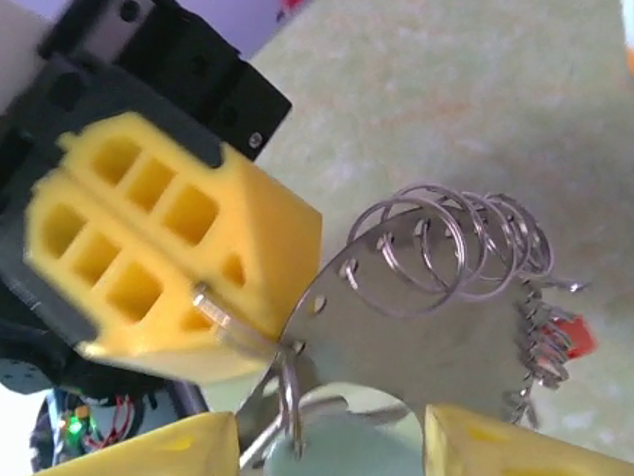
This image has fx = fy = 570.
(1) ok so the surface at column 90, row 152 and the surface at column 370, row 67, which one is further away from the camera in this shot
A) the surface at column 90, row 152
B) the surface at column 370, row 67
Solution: B) the surface at column 370, row 67
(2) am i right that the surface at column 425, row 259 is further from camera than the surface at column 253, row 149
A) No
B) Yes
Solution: A) No
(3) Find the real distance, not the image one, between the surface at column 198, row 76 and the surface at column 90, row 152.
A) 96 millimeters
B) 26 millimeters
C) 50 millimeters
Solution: C) 50 millimeters
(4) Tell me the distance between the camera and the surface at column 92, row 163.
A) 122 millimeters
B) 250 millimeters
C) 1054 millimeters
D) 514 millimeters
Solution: A) 122 millimeters
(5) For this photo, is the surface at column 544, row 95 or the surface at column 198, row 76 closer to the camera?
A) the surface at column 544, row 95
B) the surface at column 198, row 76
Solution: B) the surface at column 198, row 76
